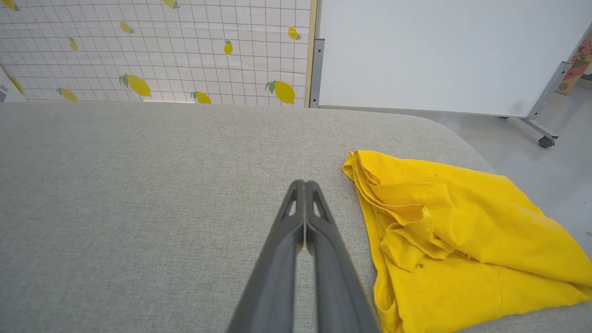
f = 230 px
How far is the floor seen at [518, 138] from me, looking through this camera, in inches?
44 inches, roughly.

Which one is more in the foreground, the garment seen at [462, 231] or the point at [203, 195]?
I'd say the garment seen at [462, 231].

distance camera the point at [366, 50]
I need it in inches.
Around 38 inches.

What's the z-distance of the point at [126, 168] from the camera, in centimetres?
It's 27 centimetres away.

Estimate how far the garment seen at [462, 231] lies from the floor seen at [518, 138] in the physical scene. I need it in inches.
Approximately 53 inches.

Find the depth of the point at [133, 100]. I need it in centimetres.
It's 96 centimetres away.

